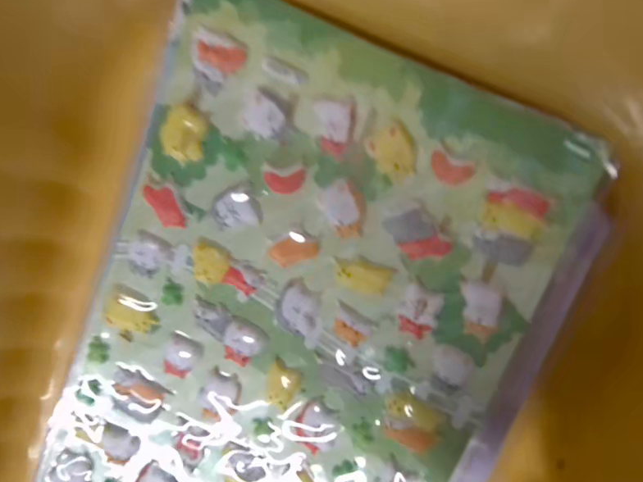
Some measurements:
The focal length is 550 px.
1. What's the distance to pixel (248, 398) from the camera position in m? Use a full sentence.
In camera coordinates, pixel (248, 398) has a depth of 0.13 m.
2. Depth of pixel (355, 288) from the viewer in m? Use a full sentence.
Pixel (355, 288) lies at roughly 0.13 m from the camera.
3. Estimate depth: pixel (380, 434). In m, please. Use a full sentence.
By my estimate, pixel (380, 434) is 0.13 m from the camera.
